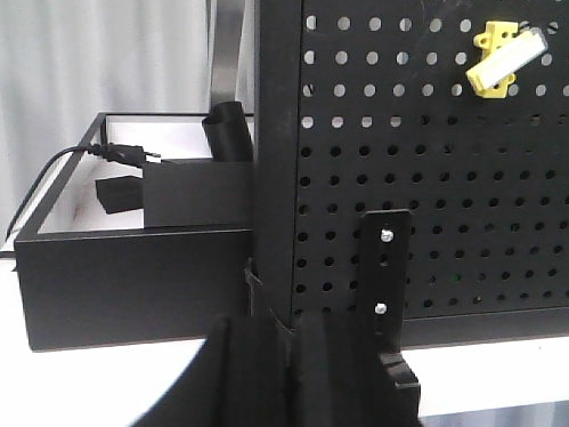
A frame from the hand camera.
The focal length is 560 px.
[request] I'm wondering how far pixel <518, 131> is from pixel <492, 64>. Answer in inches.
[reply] 2.0 inches.
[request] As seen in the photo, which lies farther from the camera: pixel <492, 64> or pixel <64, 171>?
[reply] Pixel <64, 171>.
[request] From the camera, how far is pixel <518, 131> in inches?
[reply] 12.1 inches.
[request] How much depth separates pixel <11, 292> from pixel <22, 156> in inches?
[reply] 22.4 inches.
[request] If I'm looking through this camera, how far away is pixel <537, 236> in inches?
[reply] 13.1 inches.
